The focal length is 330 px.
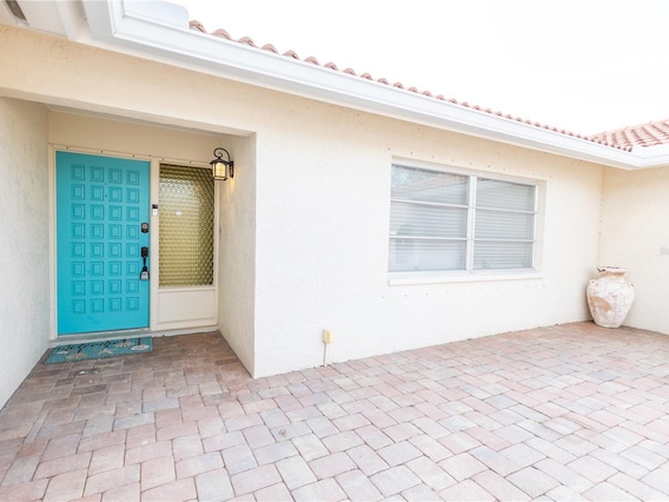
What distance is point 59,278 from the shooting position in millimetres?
4951

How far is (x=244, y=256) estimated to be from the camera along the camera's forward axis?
444cm

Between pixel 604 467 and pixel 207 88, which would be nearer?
pixel 604 467

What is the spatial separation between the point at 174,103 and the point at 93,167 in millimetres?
2664

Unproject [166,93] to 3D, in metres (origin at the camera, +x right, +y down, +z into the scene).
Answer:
(-1.76, -1.64, 3.43)

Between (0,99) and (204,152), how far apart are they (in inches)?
114

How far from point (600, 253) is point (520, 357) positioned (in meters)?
4.23

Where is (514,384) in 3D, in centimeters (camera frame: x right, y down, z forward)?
(221, 165, 418)

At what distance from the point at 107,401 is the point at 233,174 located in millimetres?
3221

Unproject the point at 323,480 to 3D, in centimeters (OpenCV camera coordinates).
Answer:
(-9, 166, 242)

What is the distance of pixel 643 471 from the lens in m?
2.66

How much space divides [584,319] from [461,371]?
489cm

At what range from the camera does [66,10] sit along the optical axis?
2.33 meters

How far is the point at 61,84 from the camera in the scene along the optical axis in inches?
119

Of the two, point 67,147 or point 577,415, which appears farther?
point 67,147

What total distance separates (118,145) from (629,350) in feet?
29.4

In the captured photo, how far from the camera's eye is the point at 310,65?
3.46 metres

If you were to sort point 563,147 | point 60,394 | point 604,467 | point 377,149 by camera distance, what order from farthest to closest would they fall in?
point 563,147
point 377,149
point 60,394
point 604,467

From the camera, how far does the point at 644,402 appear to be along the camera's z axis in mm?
3837

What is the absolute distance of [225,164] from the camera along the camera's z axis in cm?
494

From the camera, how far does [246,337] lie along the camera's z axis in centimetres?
434

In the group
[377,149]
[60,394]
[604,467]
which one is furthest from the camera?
[377,149]

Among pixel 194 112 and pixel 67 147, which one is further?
pixel 67 147
